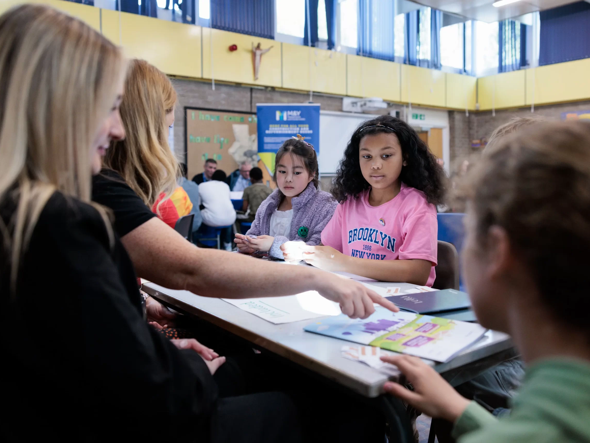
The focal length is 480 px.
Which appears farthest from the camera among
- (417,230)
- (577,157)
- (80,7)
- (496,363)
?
(80,7)

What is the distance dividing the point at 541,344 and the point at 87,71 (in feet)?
2.53

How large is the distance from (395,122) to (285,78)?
5306 millimetres

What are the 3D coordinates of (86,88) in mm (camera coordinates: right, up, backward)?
(-333, 212, -765)

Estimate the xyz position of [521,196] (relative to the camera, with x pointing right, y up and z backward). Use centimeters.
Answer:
(27, 3, -56)

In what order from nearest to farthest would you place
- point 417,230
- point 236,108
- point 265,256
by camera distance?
point 417,230
point 265,256
point 236,108

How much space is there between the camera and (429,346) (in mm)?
1009

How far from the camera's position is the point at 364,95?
812cm

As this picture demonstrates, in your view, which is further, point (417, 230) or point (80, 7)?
point (80, 7)

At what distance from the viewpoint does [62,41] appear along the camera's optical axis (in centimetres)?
76

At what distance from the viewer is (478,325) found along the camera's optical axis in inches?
44.6

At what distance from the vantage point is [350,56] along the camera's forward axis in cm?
783

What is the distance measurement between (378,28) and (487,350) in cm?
802

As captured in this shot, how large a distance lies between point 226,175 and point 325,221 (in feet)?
14.5

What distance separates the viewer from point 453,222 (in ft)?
8.52

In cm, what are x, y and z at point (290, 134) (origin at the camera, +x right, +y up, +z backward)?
(-6, 115, -629)

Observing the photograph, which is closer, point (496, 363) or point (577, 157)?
point (577, 157)

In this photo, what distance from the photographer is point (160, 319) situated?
179cm

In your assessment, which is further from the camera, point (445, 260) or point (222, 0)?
point (222, 0)

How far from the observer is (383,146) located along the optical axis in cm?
219

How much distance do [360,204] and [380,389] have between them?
5.06 feet

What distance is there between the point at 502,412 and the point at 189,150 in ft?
19.7

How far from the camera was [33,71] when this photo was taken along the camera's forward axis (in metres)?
0.73
